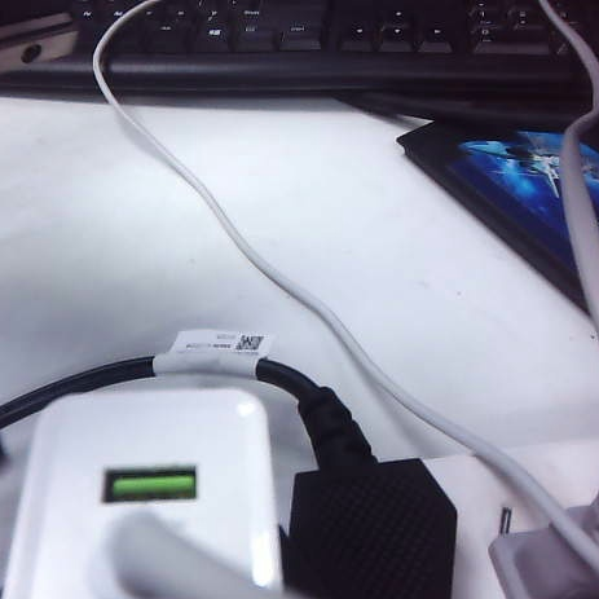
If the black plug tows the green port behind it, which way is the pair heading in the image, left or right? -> Right
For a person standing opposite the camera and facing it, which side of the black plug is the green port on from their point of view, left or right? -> Right
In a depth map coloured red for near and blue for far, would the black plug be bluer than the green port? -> Yes
